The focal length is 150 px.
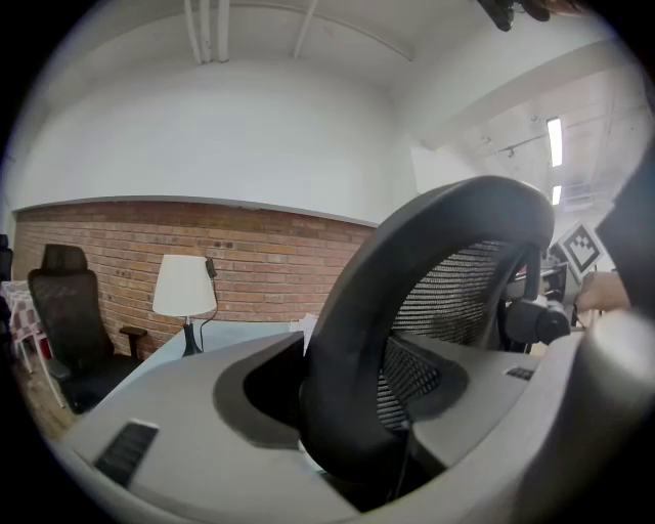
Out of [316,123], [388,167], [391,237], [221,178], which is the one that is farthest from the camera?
[388,167]

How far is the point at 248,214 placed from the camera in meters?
0.722

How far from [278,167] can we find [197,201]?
453 millimetres

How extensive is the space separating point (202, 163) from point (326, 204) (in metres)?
0.703

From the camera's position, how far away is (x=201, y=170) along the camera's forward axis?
22.28 inches

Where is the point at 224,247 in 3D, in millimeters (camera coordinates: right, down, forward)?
(-539, -65, 679)

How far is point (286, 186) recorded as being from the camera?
73.7cm

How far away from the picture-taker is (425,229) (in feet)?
0.227

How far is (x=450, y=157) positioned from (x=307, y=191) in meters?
1.557

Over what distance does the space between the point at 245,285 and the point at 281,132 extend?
0.879 meters

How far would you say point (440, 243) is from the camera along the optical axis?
0.071 meters

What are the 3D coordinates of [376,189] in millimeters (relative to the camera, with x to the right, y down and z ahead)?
(289, -469, 955)

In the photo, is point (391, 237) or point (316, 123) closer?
point (391, 237)

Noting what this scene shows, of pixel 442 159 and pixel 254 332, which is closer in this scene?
pixel 254 332

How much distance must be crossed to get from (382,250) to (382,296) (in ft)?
0.077

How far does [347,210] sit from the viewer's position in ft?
2.854

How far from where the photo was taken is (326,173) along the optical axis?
32.39 inches

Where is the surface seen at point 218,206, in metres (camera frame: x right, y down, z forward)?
(-0.581, -0.276, 0.659)

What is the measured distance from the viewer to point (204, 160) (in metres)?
0.567

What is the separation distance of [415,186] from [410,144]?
0.317 metres

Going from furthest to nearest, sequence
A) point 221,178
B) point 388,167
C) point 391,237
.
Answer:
point 388,167
point 221,178
point 391,237

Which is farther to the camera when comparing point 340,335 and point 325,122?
point 325,122

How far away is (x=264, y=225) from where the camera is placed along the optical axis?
75.6 centimetres
